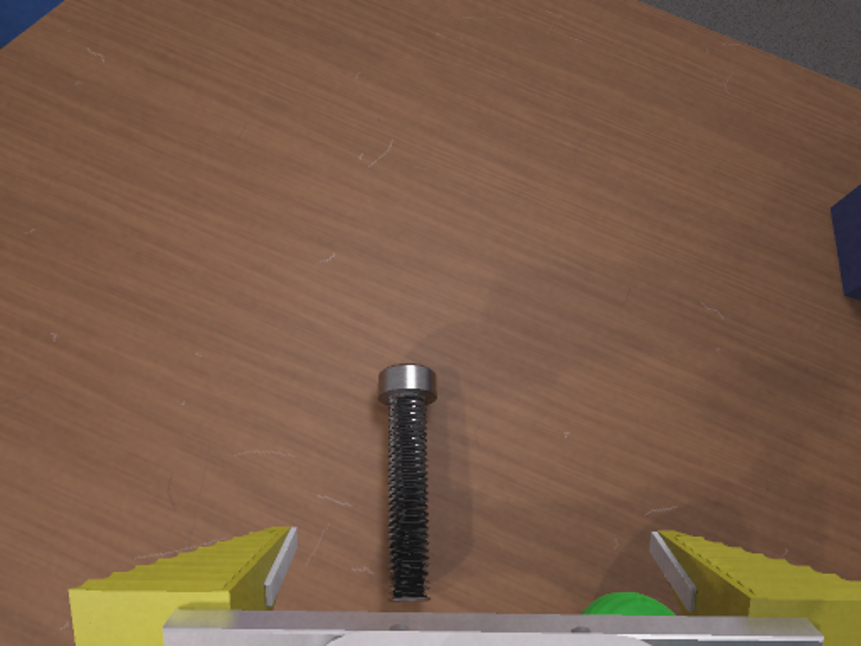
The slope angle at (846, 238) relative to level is 90°.
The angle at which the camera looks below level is 61°.
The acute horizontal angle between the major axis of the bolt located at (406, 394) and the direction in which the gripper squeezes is 88°.
